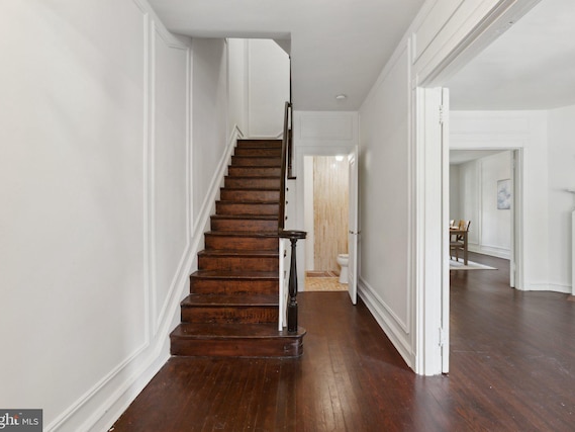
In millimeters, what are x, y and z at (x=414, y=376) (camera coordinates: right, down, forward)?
(897, 1131, 2129)

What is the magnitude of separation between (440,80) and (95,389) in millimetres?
2738

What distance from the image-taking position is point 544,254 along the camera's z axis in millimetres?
4375

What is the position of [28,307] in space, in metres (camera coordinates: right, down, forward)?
(-0.99, 0.35, 1.20)

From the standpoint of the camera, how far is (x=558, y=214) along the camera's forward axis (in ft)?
14.1

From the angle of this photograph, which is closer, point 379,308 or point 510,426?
point 510,426

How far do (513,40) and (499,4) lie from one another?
174 centimetres

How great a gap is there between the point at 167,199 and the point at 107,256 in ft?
2.77

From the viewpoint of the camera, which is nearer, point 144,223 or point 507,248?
point 144,223

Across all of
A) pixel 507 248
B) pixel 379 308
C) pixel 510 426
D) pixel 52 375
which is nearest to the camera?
pixel 52 375

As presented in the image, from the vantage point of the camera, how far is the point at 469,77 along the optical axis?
3342 mm

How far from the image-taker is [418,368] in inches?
85.0

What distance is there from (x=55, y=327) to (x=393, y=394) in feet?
6.17

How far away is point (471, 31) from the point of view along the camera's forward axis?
152 cm

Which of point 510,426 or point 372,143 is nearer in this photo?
point 510,426

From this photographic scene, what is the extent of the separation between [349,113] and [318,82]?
4.01ft

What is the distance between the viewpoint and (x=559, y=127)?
4.27 m

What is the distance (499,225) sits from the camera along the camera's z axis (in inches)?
302

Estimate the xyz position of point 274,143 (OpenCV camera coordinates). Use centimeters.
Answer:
(-21, -118, 498)

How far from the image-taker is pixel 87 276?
1548 millimetres

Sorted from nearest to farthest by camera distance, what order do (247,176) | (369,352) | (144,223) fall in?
(144,223) < (369,352) < (247,176)

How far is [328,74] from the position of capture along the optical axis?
3.19 m

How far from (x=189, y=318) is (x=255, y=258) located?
0.81 m
